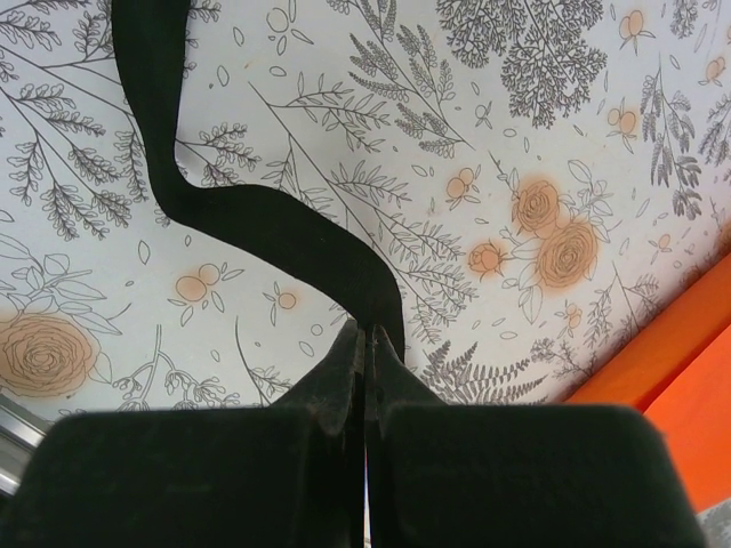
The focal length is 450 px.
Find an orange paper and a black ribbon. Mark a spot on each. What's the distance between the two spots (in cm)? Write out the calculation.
Orange paper: pixel (641, 371), depth ≈ 27.6 cm
Black ribbon: pixel (263, 222), depth ≈ 19.1 cm
Offset in the image plane ≈ 23.2 cm
Depth offset = 27.6 - 19.1 = 8.5 cm
Total distance = sqrt(offset in the image plane^2 + depth offset^2) = sqrt(23.2^2 + 8.5^2) = 24.7 cm
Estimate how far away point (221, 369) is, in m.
0.211
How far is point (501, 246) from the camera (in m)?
0.241
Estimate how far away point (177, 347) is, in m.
0.200
